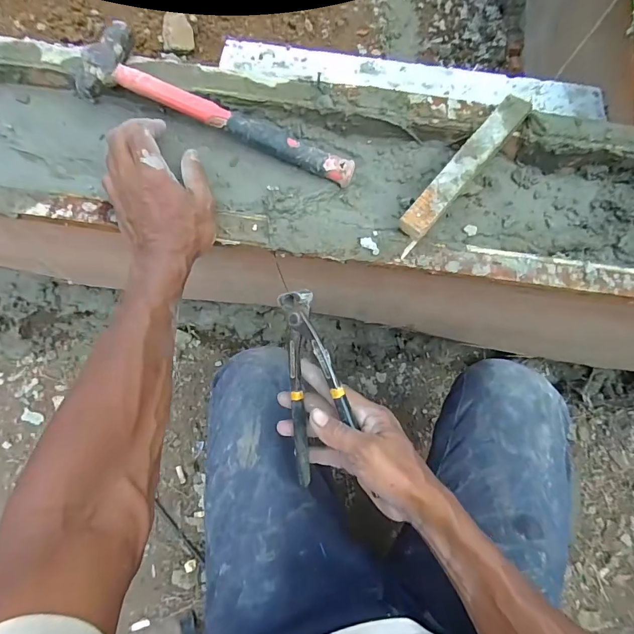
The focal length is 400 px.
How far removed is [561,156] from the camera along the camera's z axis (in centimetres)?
49.2

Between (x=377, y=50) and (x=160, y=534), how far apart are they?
1.148 metres

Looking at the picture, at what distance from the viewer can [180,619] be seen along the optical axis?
0.667 metres

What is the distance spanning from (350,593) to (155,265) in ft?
1.316

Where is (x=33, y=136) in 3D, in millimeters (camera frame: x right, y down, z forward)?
(-335, -213, 471)

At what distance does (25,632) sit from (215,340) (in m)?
0.645

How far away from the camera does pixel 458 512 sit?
0.356 meters

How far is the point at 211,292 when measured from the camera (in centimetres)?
68.4

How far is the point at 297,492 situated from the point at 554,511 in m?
0.277

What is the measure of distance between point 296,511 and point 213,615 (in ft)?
0.429

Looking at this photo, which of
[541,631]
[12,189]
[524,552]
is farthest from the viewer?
[12,189]

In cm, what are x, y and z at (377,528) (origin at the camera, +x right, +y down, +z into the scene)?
(7.2, 25.2, 47.4)

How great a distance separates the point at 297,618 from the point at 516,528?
245 mm

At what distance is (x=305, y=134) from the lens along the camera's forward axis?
48.7cm

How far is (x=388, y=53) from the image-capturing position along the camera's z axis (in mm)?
969

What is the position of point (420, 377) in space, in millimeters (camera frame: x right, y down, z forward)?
(204, 119, 783)

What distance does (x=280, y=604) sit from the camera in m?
0.413

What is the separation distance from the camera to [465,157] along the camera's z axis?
1.425 feet

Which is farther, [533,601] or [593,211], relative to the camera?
[593,211]

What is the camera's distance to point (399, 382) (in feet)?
2.565

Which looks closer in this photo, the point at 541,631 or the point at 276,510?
the point at 541,631

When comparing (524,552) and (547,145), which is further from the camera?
(547,145)

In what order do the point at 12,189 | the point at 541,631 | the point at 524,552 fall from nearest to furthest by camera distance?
the point at 541,631, the point at 524,552, the point at 12,189
